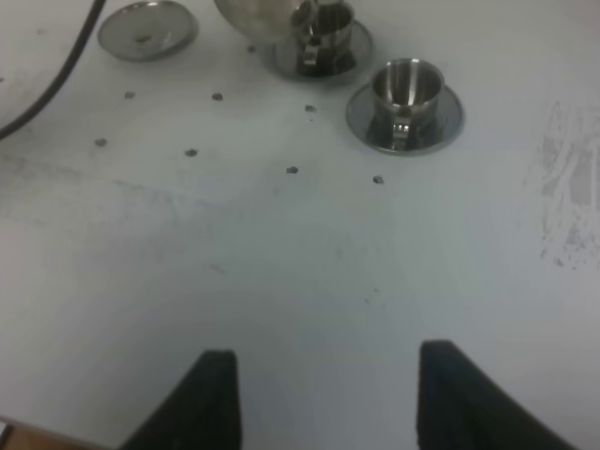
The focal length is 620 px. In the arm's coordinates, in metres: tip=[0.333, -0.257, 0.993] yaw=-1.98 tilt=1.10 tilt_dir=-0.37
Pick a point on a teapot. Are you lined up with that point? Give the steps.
Teapot: pixel (253, 4)
Going straight down, the gripper lands: below the picture
Gap right in the picture ≈ -0.038 m
Gap up in the picture ≈ 0.352 m
Picture right, in the arm's axes = (cos(yaw), sin(yaw)) = (cos(-1.98), sin(-1.98)) = (-0.398, -0.917)
Picture up, in the arm's axes = (-sin(yaw), cos(yaw)) = (0.917, -0.398)
Move = gap right × picture right + gap up × picture up = -0.038 × (-0.398, -0.917) + 0.352 × (0.917, -0.398) = (0.338, -0.105) m
New position = tip + move = (0.333, -0.257) + (0.338, -0.105) = (0.671, -0.362) m
Length of the move = √(0.338² + (-0.105)²) = 0.354 m
Lined up (within 0.02 m)? 0.354 ≥ 0.02, so no
